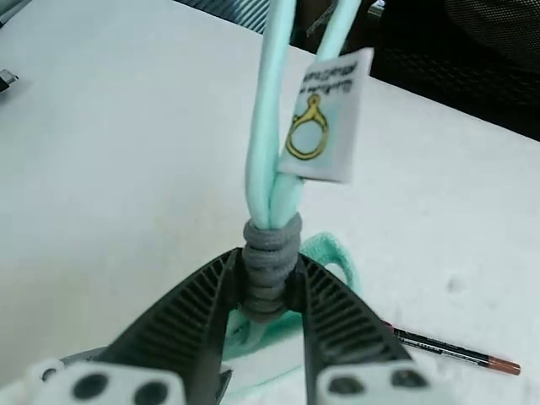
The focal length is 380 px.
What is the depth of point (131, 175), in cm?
40.0
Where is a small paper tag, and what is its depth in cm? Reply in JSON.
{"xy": [319, 143], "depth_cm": 10.7}
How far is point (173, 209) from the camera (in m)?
0.38
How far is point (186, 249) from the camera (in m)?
0.36
